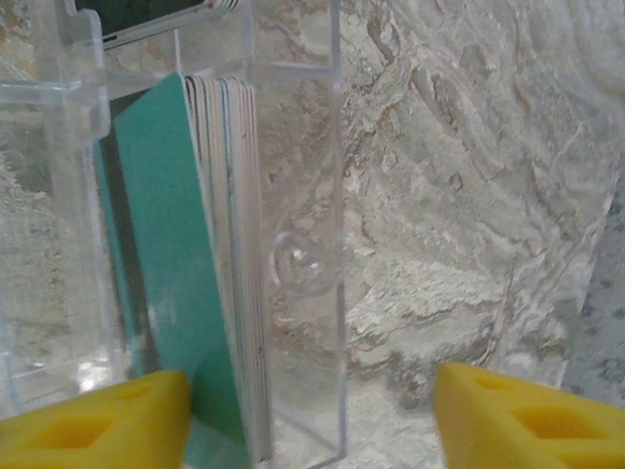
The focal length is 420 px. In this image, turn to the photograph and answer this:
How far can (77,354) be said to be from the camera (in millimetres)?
162

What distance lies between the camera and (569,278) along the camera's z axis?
387mm

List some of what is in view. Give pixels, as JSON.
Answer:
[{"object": "clear acrylic stand", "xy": [296, 260]}]

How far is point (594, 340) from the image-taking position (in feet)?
1.488

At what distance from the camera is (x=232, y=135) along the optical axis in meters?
0.084

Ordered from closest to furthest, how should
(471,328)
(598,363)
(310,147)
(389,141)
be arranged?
1. (310,147)
2. (389,141)
3. (471,328)
4. (598,363)

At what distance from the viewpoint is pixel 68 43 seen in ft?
0.479

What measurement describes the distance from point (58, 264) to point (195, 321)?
0.098 meters

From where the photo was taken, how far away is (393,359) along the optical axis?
266mm

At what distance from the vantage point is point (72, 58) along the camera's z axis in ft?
0.484

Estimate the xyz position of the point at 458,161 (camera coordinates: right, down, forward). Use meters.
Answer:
(0.095, -0.048, 0.275)

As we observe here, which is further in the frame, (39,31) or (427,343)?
(427,343)

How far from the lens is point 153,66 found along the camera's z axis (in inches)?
6.41

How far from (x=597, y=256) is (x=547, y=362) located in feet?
0.398

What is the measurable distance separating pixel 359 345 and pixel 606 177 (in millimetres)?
322

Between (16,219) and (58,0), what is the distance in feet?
0.255

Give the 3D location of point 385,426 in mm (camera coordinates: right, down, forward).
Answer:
(46, 122, 270)

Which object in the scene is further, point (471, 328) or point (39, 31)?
point (471, 328)
